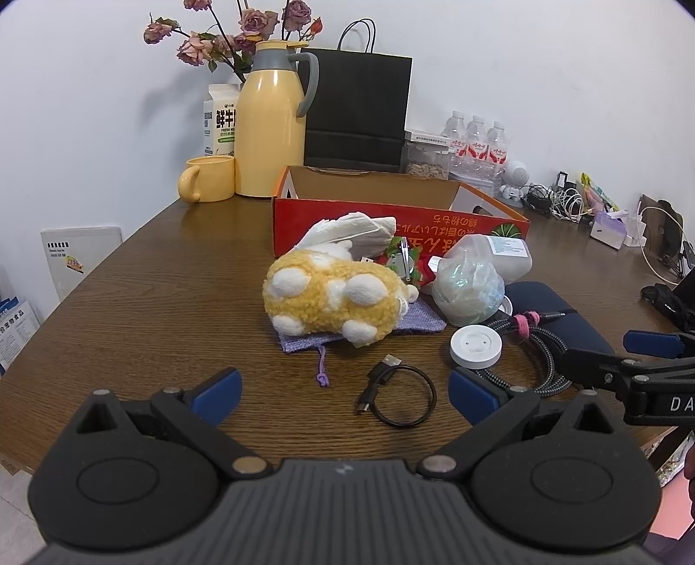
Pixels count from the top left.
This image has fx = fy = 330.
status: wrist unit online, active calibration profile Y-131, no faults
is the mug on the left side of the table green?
No, the mug on the left is yellow.
distance from the purple pouch at column 421, row 320 to the plush toy at column 335, row 302, in cm?
9.9 centimetres
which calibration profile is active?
Y-131
I need to know if the purple pouch at column 421, row 320 is closer than 20 centimetres to the camera. Return a boolean.
false
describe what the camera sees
A cluttered wooden table against a pale wall, holding household items, cables and packaging, with black gripper parts in the foreground.
What's the range from the camera to point column 131, row 500, in cm?
4.1 centimetres
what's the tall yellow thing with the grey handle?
A jug or thermos pitcher
From where the camera sits, does the table at column 143, row 304 lie nearer than point column 344, row 518? Return a boolean.
false
